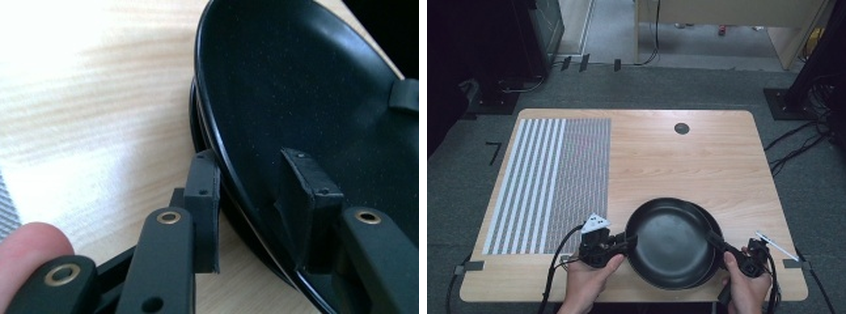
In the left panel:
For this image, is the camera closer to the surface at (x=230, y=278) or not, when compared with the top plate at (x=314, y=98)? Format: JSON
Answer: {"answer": true}
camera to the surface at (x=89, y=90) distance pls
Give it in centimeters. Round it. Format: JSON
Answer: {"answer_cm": 17}
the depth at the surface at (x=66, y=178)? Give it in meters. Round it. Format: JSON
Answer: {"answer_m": 0.14}
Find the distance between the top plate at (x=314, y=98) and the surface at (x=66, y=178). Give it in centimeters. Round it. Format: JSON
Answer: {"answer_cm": 16}
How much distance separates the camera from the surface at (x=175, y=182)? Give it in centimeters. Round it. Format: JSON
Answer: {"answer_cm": 17}
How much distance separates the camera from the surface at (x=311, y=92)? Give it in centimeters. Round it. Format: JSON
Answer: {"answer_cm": 20}
